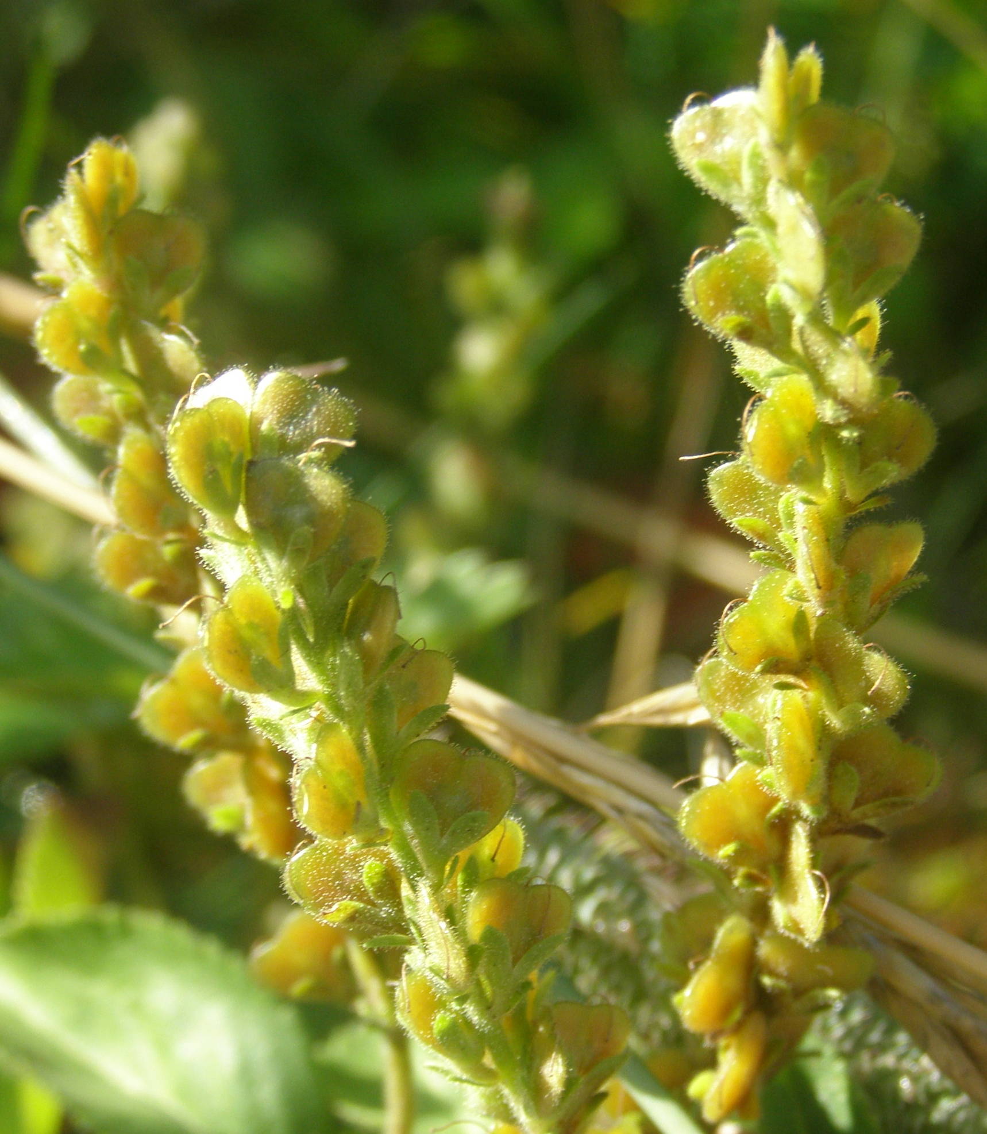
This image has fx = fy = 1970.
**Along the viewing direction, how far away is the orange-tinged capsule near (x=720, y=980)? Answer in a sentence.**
It's roughly 7.5 cm from the lens.

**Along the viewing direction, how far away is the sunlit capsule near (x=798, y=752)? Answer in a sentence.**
It's roughly 7.0 cm from the lens.

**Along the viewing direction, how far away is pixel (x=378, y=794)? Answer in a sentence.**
It's roughly 6.9 cm from the lens.

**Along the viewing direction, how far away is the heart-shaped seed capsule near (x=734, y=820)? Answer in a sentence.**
It's roughly 7.3 cm from the lens.

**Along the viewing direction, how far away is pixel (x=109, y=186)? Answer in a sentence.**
It's roughly 8.0 cm from the lens.

